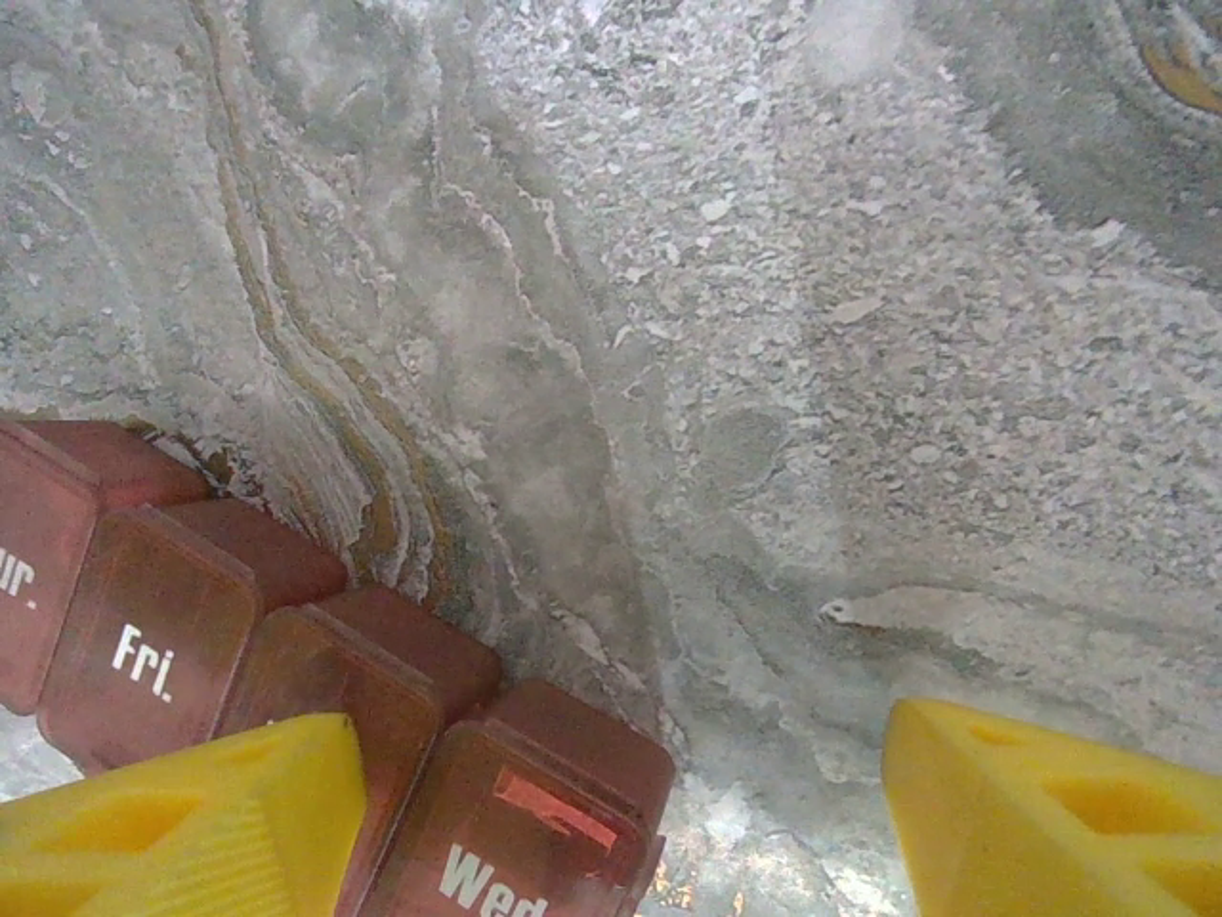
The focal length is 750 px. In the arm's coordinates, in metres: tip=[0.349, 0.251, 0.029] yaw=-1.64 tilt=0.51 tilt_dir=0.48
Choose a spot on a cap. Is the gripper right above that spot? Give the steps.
Cap: at (180, 581)
Where the gripper would land: (622, 741)
Gap right in the image ≈ -0.059 m
Gap up in the image ≈ 0.020 m
Image right, in the arm's axes = (cos(yaw), sin(yaw)) = (cos(-1.64), sin(-1.64)) = (-0.069, -0.998)
Image up, in the arm's axes = (-sin(yaw), cos(yaw)) = (0.998, -0.069)
Move = gap right × image right + gap up × image up = -0.059 × (-0.069, -0.998) + 0.020 × (0.998, -0.069) = (0.024, 0.058) m
Target = tip + move = (0.349, 0.251) + (0.024, 0.058) = (0.373, 0.309) m
Length of the move = √(0.024² + 0.058²) = 0.063 m
Lined up (within 0.02 m)? 0.063 ≥ 0.02, so no
